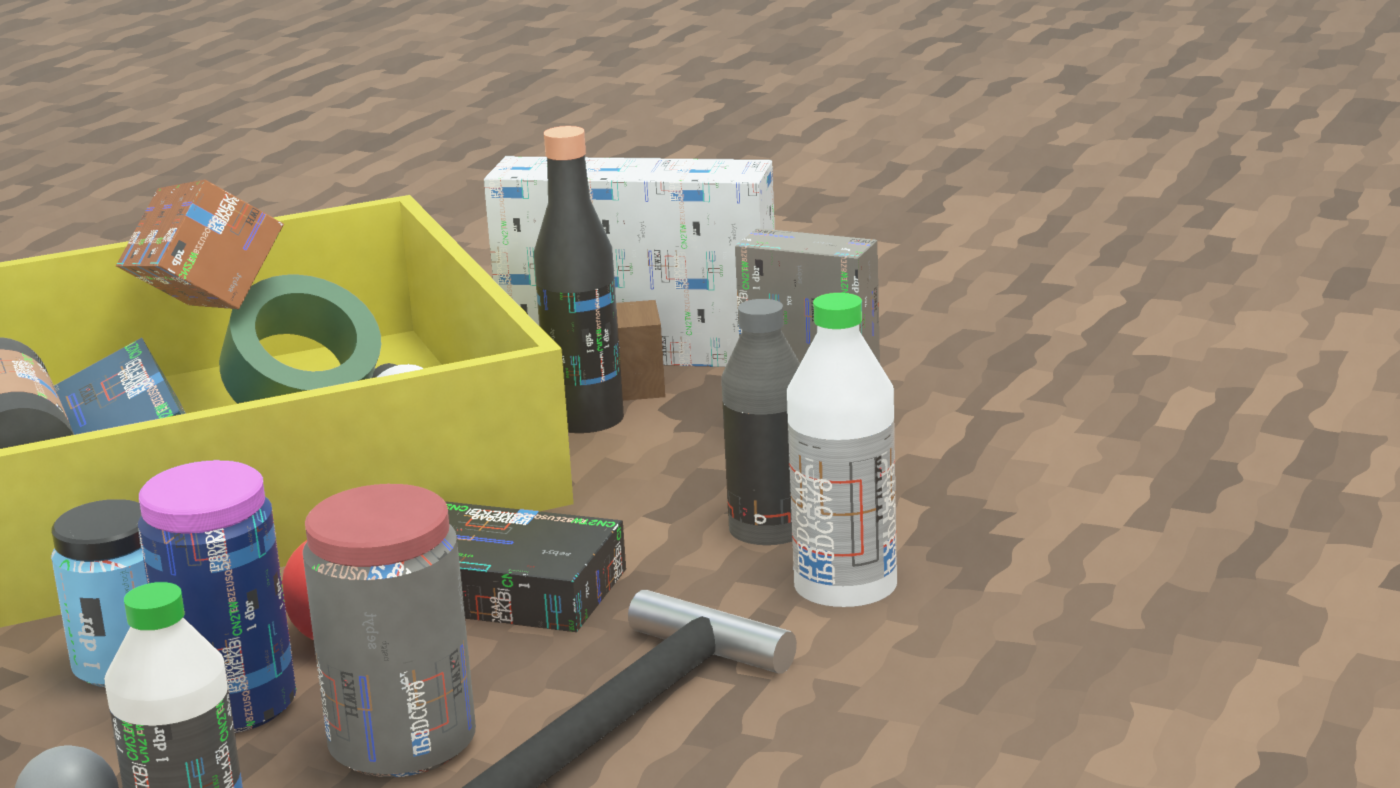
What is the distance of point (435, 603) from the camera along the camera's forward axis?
1.29 meters

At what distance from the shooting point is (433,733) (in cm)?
131.4

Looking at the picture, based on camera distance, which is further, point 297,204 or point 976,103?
point 976,103

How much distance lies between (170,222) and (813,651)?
0.60 m

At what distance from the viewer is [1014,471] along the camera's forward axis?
5.454 feet

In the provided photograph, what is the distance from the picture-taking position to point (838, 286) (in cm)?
164.3

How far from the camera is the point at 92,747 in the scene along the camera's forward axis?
53.96 inches

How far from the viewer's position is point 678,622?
4.710 feet

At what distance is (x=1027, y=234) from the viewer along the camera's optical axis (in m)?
2.14

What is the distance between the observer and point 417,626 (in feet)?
4.22

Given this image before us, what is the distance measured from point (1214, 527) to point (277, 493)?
637mm

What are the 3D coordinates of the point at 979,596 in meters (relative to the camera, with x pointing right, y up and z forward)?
(0.181, -0.131, 1.490)

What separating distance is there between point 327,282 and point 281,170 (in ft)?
2.44

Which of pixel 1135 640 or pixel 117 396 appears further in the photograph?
pixel 117 396

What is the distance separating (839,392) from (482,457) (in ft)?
0.98

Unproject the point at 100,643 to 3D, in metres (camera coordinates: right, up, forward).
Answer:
(-0.370, -0.154, 1.417)

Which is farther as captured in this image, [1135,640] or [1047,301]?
[1047,301]
